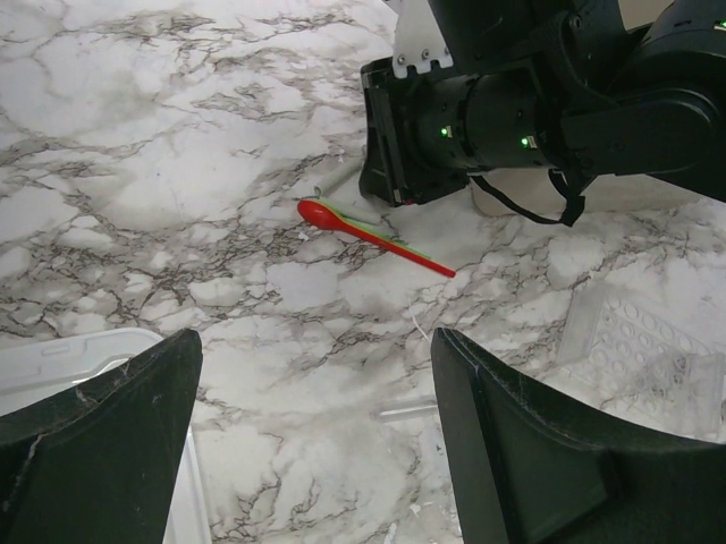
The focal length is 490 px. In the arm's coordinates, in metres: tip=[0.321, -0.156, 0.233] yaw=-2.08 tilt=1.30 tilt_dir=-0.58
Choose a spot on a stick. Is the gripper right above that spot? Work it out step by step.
Stick: pixel (373, 232)
Where the gripper would land: (253, 428)
Error right in the picture ≈ 0.088 m
Error up in the picture ≈ 0.160 m
Picture right, in the arm's axes = (cos(yaw), sin(yaw)) = (cos(-2.08), sin(-2.08)) = (-0.487, -0.873)
Picture up, in the arm's axes = (-sin(yaw), cos(yaw)) = (0.873, -0.487)
Move = error right × picture right + error up × picture up = 0.088 × (-0.487, -0.873) + 0.160 × (0.873, -0.487) = (0.097, -0.155) m
Goal = tip + move = (0.321, -0.156) + (0.097, -0.155) = (0.418, -0.311) m
Distance to move = √(0.097² + (-0.155)²) = 0.183 m
Lined up (within 0.02 m)? 0.183 ≥ 0.02, so no
